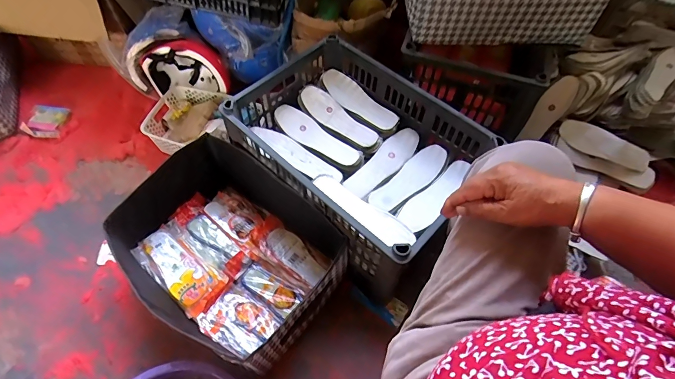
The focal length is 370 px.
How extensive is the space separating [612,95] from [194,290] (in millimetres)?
1106

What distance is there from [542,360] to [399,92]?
720mm

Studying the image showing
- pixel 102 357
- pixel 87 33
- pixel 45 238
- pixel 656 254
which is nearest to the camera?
pixel 656 254

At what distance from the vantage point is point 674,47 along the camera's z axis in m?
0.977

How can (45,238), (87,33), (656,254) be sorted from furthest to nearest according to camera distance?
(87,33)
(45,238)
(656,254)

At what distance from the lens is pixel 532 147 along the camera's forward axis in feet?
1.580

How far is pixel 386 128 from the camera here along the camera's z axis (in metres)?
0.886

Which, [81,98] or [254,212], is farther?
[81,98]

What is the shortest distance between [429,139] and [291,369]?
1.931 feet

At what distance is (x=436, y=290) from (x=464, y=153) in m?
0.454

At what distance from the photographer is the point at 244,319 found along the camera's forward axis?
76.5 cm

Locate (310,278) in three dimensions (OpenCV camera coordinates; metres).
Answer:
(-0.059, 0.195, 0.818)

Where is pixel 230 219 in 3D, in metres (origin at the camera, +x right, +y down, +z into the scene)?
(-0.257, 0.072, 0.898)

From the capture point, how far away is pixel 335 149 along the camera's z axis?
0.857 metres

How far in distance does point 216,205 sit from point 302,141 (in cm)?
27.0

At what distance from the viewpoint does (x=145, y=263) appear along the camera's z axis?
813 millimetres

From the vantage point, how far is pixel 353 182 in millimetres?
809

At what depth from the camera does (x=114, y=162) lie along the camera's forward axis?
104.3 centimetres

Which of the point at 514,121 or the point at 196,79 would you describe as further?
the point at 196,79

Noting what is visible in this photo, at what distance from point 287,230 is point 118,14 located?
2.726 ft

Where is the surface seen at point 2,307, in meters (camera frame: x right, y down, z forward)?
(-0.737, 0.259, 0.818)

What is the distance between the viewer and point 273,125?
0.900 meters

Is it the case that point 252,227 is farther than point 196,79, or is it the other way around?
point 196,79
